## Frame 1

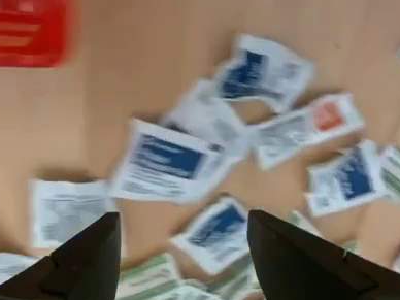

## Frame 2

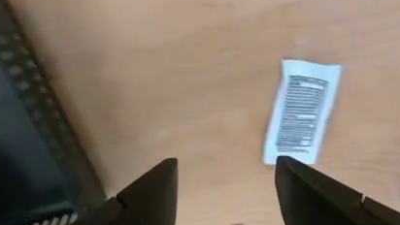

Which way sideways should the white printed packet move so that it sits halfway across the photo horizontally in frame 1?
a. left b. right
a.
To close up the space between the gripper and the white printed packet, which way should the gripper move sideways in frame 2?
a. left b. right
b.
